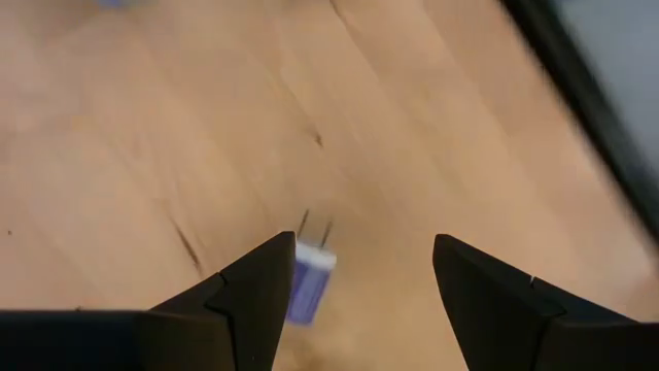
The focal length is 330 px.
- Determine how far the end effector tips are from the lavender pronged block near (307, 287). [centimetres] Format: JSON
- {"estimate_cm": 5.3}
